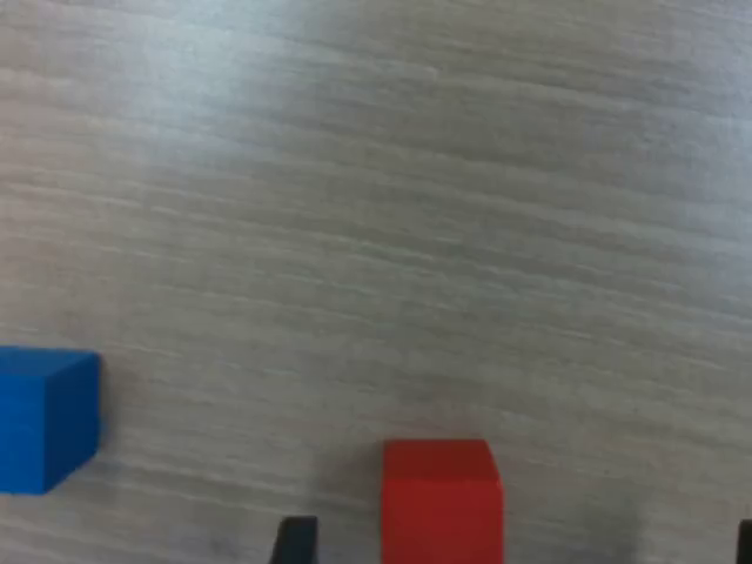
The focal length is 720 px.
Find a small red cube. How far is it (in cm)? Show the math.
Pixel: (441, 499)
Edges: (381, 501), (503, 501)
Size in the image = 503 − 381 = 122 px
Physical size ≈ 2.5 cm
Depth = focal length × physical size ÷ size in the image = 720 × 2.5 ÷ 122 = 14.8 cm
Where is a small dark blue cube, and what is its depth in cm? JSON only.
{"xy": [41, 416], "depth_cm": 14.8}
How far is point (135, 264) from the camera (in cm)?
17.1
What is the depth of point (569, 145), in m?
0.165
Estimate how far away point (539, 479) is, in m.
0.173
